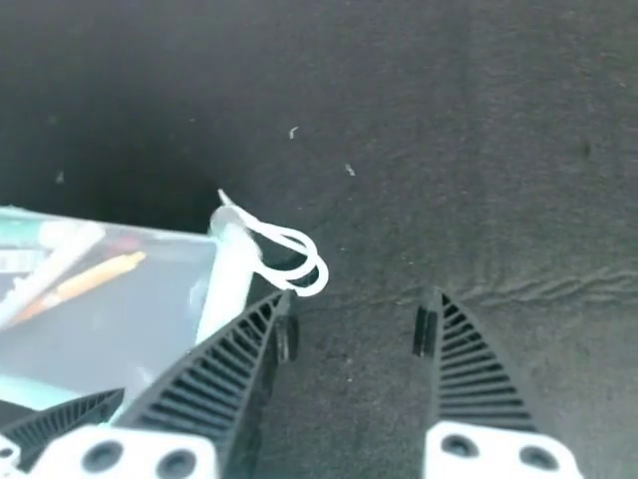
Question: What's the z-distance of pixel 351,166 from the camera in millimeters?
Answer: 318 millimetres.

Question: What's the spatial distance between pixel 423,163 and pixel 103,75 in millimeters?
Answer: 253 millimetres.

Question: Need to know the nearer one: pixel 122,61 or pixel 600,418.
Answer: Pixel 600,418.

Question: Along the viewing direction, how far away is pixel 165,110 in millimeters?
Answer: 338 millimetres.

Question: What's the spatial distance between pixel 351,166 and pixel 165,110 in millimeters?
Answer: 147 millimetres.

